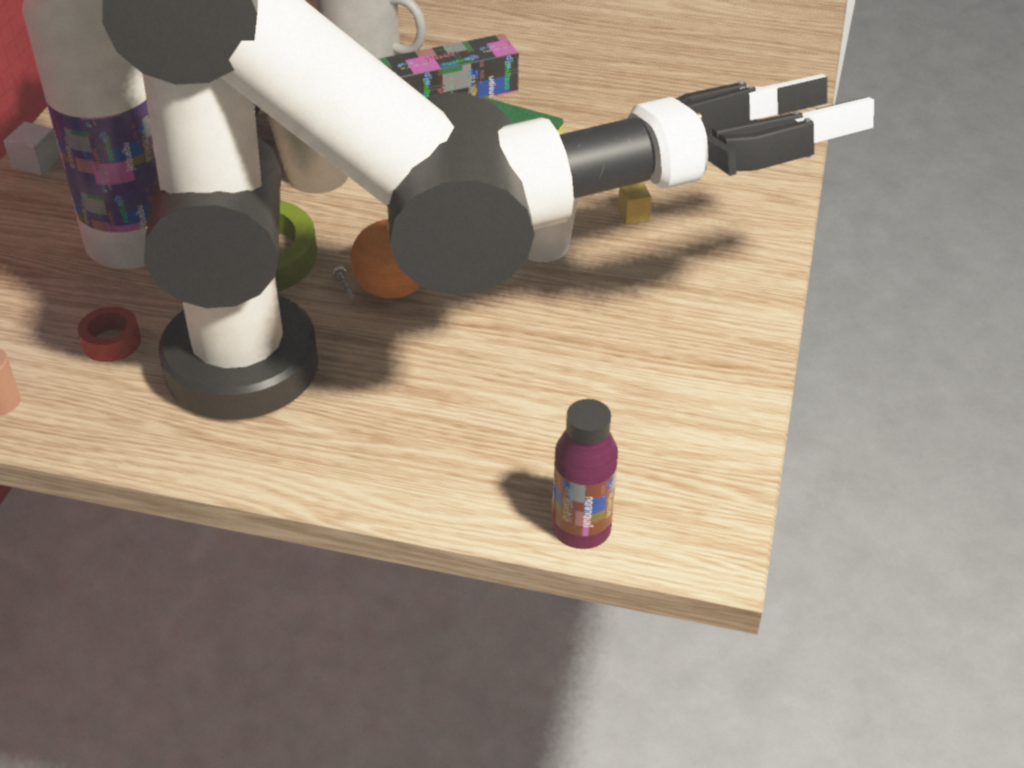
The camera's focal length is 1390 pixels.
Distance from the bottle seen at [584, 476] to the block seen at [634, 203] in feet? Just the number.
1.3
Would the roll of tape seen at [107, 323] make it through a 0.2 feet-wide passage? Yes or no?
Yes
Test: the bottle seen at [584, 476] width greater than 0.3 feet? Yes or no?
No
